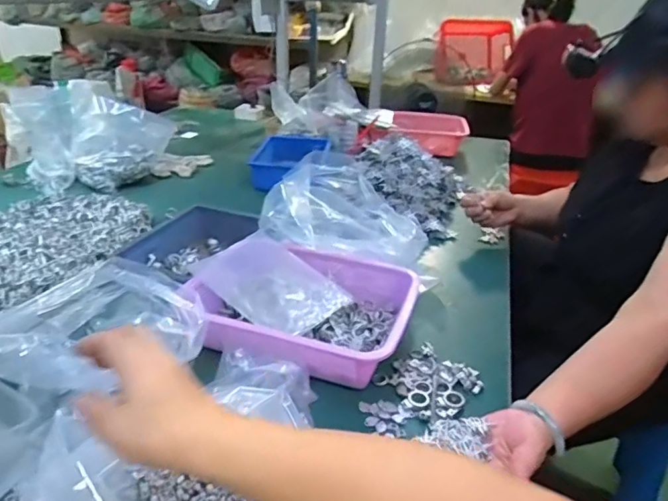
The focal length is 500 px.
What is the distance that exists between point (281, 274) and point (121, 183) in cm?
61.7

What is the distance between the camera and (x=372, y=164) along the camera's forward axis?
3.519 feet

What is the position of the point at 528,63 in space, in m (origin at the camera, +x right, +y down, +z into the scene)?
(0.867, -0.832, 2.225)

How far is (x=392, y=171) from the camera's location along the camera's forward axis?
1.056 metres

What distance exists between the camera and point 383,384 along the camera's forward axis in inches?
25.02

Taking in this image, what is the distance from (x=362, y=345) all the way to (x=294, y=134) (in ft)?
2.778

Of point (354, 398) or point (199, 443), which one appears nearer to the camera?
point (199, 443)

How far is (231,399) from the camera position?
45.4cm

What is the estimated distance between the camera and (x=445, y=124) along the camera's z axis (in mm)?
1459

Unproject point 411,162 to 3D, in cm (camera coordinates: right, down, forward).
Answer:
(16.6, -18.9, 106.5)

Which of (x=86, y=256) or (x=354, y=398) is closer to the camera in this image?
(x=354, y=398)

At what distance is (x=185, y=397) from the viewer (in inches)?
12.98

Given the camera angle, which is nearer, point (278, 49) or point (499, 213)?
point (499, 213)

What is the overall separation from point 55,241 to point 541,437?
2.653ft

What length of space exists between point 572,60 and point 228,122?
4.081ft

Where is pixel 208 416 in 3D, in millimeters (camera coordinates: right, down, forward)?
(-82, 109, 326)

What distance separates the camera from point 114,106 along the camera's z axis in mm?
1124

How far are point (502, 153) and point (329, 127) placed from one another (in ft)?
1.631

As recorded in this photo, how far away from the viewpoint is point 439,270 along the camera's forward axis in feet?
2.860

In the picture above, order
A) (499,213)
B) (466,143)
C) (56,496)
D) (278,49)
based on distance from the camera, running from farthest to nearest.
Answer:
(278,49), (466,143), (499,213), (56,496)

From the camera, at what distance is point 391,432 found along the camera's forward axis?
0.559 meters

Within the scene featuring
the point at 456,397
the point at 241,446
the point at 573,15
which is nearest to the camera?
the point at 241,446

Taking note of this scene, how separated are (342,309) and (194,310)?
0.730 ft
